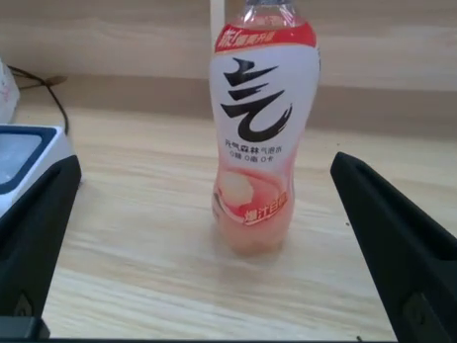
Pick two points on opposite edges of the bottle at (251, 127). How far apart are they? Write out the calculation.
Physical size ≈ 5.3 cm
Endpoints: (216, 127), (304, 127)
Size in pixels = 304 - 216 = 88 px
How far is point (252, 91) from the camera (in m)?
0.174
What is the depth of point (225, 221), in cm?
25.2
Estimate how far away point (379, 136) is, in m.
0.379
